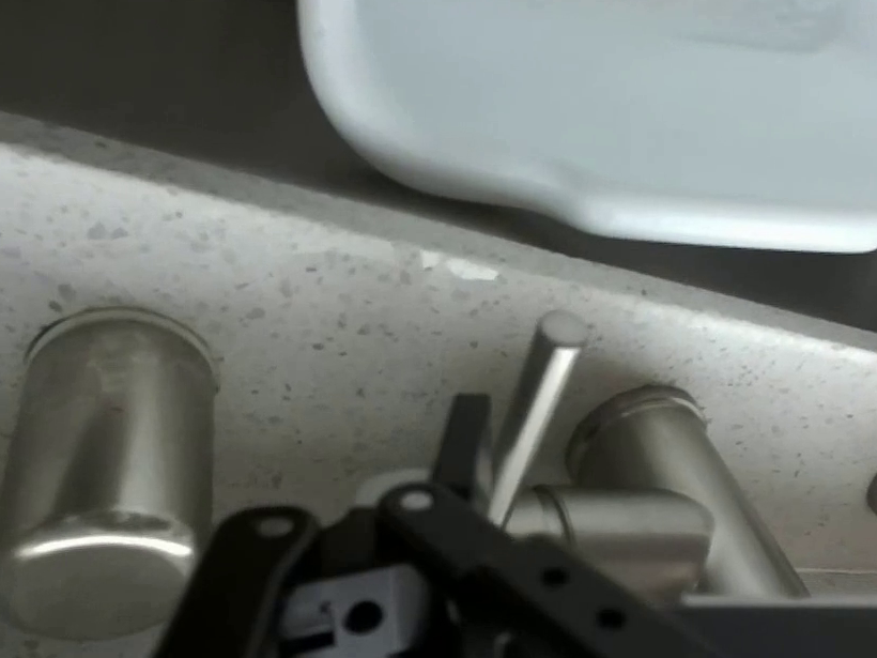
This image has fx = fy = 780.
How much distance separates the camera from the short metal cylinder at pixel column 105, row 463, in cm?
16.6

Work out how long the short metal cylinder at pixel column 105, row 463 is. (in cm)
7.8

